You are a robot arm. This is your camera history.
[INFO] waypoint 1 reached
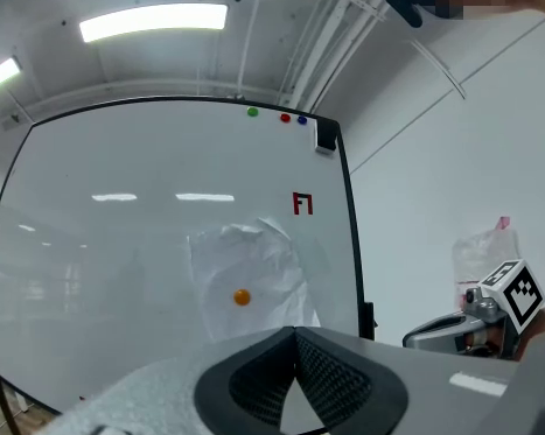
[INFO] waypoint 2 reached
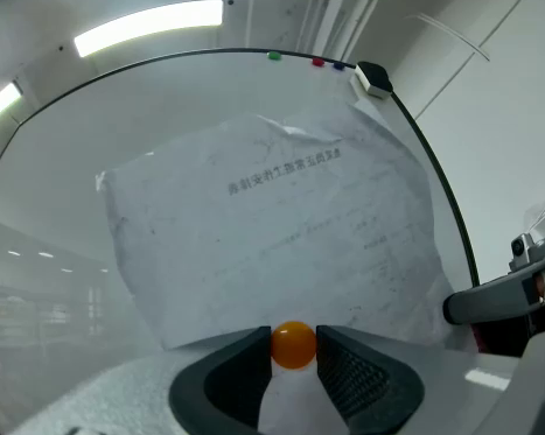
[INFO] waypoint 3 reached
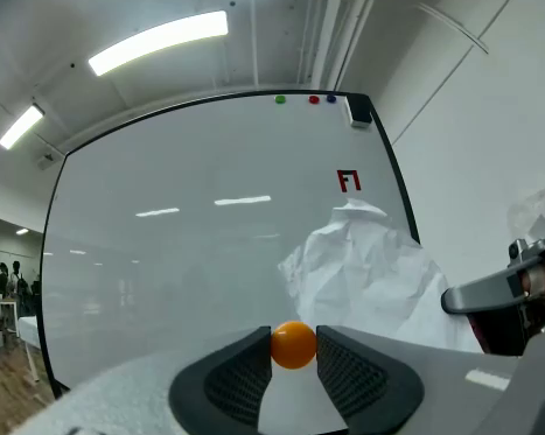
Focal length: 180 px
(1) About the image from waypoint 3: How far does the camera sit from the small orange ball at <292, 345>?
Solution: ~0.086 meters
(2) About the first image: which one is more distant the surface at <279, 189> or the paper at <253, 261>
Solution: The surface at <279, 189>
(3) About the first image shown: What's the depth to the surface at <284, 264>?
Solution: ~0.346 meters
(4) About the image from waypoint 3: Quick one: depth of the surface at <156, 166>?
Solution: ~0.434 meters
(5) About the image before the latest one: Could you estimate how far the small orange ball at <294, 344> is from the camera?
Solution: ~0.084 meters
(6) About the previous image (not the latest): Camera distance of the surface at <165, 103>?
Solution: ~0.243 meters
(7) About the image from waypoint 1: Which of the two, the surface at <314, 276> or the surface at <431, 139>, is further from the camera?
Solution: The surface at <431, 139>
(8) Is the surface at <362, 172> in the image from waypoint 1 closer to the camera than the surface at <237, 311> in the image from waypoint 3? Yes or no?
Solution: No
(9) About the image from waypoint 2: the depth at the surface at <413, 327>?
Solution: ~0.131 meters
